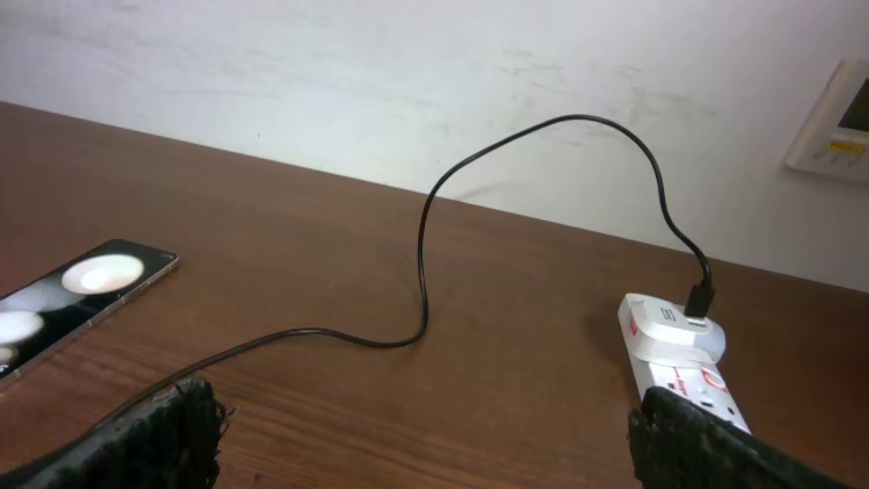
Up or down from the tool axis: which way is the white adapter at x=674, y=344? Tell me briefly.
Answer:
It's down.
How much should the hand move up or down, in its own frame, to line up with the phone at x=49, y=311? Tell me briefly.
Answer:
Move the gripper 107 mm down.
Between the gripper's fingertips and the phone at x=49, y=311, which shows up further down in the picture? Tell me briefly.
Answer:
In the picture, the gripper's fingertips appear further down.
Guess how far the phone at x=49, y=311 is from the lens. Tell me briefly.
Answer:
Maybe 319 mm.
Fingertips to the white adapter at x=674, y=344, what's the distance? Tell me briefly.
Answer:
It's 309 mm.
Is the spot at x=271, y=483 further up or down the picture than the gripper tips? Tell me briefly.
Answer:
In the picture, the spot at x=271, y=483 appears further down.
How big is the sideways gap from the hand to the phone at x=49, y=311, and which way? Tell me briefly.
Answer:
It's 280 mm to the left.
